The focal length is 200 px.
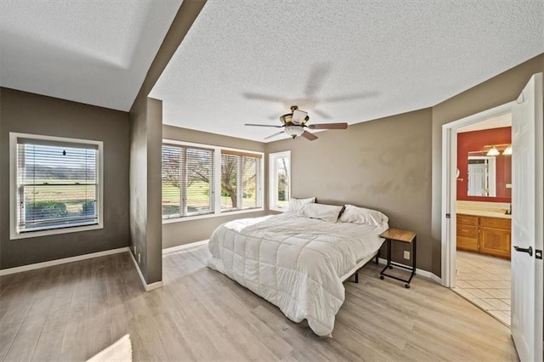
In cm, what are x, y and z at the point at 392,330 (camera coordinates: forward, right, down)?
(189, 115, 143)

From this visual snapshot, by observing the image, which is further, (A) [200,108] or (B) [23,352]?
(A) [200,108]

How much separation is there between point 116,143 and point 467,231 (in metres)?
7.09

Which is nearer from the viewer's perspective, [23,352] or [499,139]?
[23,352]

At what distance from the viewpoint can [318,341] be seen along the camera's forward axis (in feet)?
5.83

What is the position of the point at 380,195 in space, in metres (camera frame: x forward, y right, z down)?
(3.56, 1.95, 0.27)

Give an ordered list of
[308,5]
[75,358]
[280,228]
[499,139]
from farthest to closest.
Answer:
[499,139], [280,228], [75,358], [308,5]

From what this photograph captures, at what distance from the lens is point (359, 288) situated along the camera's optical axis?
265 cm

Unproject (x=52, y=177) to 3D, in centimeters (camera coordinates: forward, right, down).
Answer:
(327, -364, -6)

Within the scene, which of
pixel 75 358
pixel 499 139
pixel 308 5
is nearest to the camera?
pixel 308 5

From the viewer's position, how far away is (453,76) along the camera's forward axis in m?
2.13

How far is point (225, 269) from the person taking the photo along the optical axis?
290 centimetres

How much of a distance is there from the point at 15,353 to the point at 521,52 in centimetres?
497

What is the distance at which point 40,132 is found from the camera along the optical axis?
3137 millimetres

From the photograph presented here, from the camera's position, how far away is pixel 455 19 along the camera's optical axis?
1.40 meters

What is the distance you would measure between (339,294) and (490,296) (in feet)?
7.04

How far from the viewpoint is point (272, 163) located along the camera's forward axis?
222 inches

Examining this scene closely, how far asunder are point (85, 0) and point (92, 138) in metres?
2.87

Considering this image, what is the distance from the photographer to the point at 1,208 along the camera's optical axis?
9.34ft

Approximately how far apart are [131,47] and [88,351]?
2.81 meters

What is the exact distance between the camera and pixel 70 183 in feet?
11.3

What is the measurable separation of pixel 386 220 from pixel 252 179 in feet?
11.1

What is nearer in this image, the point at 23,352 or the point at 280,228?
the point at 23,352
